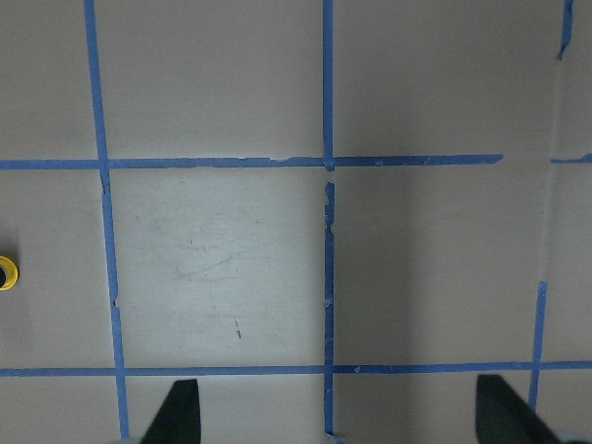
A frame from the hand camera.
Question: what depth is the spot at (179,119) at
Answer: Approx. 47.5 cm.

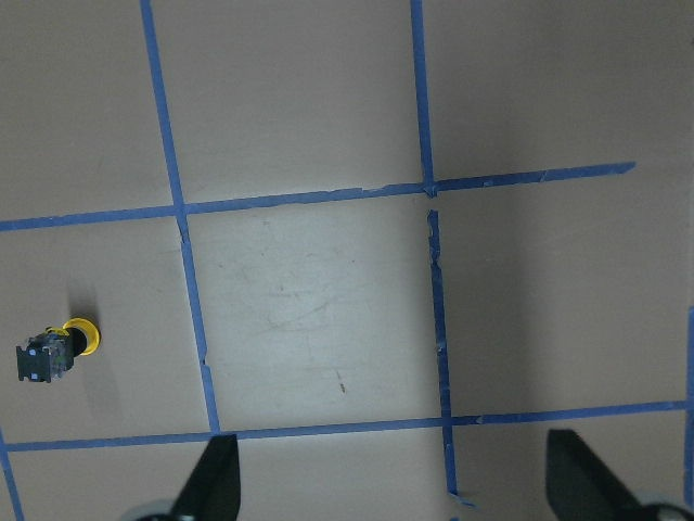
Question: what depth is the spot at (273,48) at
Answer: Approx. 45.1 cm.

